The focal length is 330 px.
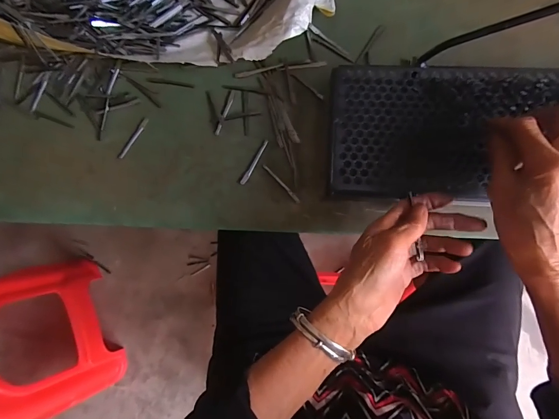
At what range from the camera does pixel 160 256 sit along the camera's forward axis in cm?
102.9

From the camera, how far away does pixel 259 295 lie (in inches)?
20.79

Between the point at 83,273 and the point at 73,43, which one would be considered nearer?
the point at 73,43

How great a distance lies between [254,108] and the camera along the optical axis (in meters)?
0.452

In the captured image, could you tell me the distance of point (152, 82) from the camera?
0.476 m

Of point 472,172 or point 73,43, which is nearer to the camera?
point 472,172

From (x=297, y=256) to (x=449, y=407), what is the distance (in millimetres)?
279

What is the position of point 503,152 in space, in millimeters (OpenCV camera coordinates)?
(196, -50, 290)

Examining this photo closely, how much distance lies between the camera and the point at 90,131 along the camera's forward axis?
467 mm

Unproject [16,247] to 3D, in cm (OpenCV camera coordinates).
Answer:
(-94.1, 13.7, 118.7)

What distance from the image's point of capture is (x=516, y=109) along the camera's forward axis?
0.342m

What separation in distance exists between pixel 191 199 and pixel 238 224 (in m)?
0.070

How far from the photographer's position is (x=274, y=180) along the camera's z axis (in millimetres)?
437

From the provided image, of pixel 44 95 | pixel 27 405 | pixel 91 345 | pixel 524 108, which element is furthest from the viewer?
pixel 91 345

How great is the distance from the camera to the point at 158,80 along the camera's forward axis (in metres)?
0.480

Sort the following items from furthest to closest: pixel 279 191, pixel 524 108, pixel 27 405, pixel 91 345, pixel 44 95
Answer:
pixel 91 345
pixel 27 405
pixel 44 95
pixel 279 191
pixel 524 108

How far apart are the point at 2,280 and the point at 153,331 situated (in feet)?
1.400

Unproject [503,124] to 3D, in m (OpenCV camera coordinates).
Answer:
(0.196, -0.074, 0.290)

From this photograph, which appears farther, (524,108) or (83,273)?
(83,273)

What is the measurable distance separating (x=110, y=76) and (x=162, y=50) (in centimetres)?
8.6

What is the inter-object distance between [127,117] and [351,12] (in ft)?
1.141

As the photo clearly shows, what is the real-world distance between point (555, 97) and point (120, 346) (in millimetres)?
1140

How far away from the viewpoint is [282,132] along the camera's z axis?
0.441m
